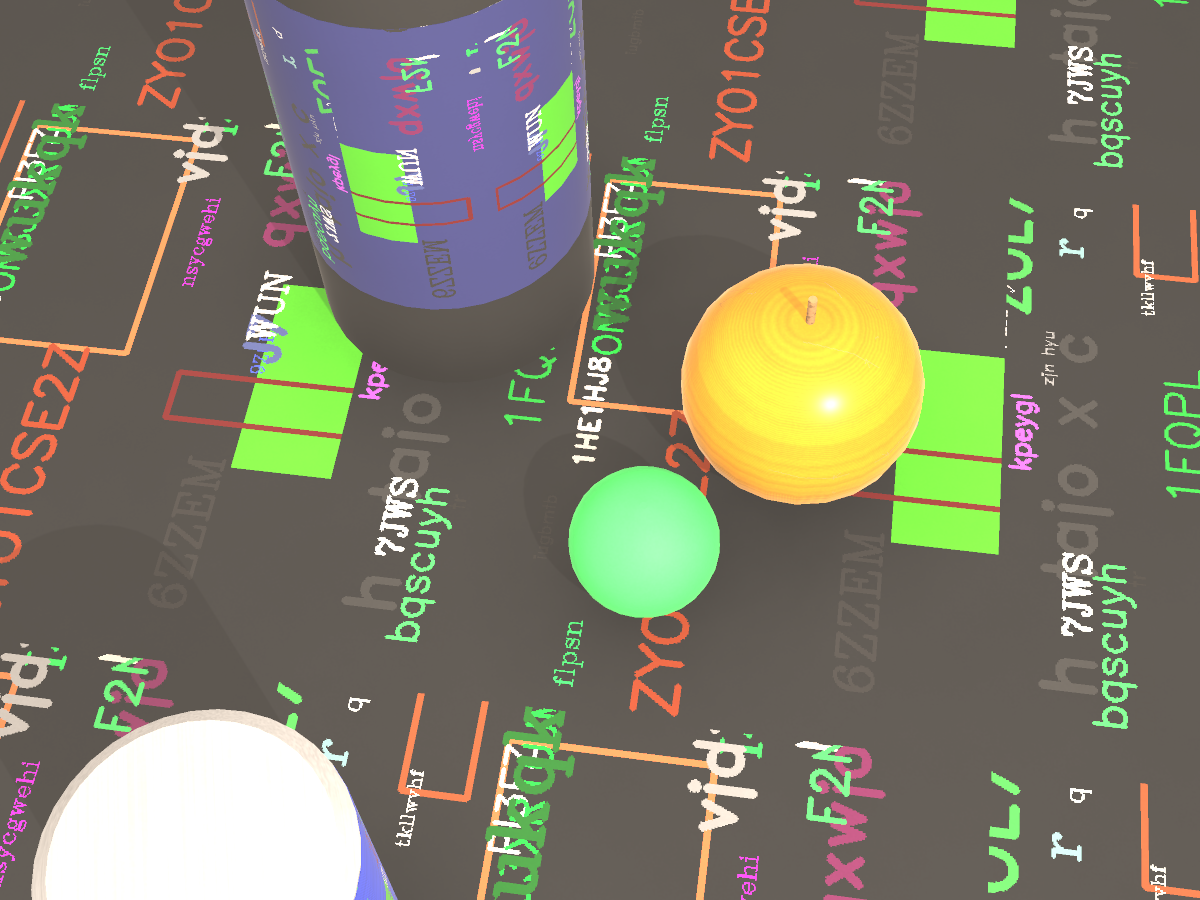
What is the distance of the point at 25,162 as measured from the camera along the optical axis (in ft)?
1.957

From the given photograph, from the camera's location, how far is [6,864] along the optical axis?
0.471 metres

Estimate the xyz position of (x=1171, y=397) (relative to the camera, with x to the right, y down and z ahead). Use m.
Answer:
(0.176, -0.016, 0.536)

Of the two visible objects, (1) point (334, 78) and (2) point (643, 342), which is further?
(2) point (643, 342)

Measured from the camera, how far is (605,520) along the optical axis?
474mm

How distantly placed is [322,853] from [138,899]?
0.037m

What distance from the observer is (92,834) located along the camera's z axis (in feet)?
1.143

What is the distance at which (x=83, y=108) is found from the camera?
23.94 inches

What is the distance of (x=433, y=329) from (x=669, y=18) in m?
0.173

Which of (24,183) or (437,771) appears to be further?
(24,183)

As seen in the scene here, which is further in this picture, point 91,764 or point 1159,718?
point 1159,718

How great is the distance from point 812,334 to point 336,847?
0.202m

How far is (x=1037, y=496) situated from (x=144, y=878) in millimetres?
291

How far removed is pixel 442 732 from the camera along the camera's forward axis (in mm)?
487

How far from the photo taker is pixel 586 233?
0.533 meters

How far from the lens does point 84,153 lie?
59.8 cm

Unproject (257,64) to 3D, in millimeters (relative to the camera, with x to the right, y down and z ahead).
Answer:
(-121, -137, 616)
